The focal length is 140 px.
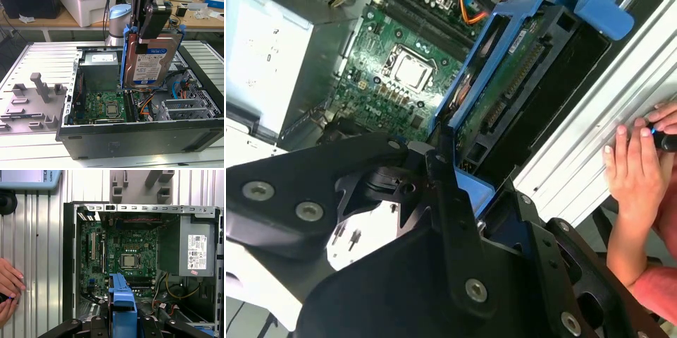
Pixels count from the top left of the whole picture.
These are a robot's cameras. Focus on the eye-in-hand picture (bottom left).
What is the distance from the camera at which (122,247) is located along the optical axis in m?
0.458

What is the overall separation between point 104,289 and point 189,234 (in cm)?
29.5

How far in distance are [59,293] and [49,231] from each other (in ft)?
0.717

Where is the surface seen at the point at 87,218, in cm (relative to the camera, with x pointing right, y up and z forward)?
(-7.4, 11.3, 42.1)

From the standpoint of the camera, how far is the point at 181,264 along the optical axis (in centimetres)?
31.5

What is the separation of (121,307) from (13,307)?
47.6 centimetres

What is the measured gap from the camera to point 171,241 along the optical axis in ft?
1.179

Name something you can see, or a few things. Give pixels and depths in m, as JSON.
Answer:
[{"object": "motherboard", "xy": [123, 257], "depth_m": 0.453}]

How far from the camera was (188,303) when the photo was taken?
16.93 inches

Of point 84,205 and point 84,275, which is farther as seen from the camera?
point 84,275

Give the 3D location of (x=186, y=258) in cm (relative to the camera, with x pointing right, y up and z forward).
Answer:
(17.1, -0.7, 31.5)

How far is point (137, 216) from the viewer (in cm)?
31.2

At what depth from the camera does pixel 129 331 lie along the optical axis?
0.121 meters

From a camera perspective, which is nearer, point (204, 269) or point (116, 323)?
point (116, 323)

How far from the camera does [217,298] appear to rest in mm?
307

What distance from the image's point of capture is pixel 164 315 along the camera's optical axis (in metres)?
0.375

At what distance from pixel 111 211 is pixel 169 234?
17.8 cm

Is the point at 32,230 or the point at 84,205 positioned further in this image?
the point at 32,230
